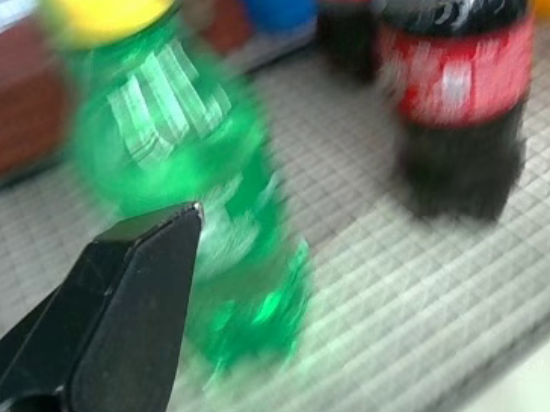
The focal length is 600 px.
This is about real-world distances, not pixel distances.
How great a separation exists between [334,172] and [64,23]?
190 millimetres

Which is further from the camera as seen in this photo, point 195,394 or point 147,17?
point 195,394

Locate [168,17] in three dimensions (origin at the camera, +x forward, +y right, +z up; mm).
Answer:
(169, -29, 53)

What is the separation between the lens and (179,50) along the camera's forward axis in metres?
0.174

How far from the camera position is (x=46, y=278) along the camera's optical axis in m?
0.310

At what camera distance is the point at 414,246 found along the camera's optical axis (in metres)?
0.278

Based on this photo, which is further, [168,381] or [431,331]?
[431,331]

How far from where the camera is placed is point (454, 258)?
26.9cm

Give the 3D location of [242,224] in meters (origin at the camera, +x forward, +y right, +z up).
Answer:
(0.192, -0.010, -0.006)

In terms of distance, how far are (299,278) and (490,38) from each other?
0.121 metres

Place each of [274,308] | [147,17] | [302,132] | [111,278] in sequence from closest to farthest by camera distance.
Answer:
1. [111,278]
2. [147,17]
3. [274,308]
4. [302,132]

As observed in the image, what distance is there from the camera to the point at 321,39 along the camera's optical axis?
14.52 inches

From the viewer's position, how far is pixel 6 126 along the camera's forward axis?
14.42 inches

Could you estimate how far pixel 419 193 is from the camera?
293 mm

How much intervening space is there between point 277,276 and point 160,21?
0.335 feet

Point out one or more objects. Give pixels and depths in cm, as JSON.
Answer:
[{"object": "cola bottle", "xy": [457, 70], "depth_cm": 22.4}]

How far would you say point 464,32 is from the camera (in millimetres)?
214

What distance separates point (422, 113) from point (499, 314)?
0.092m
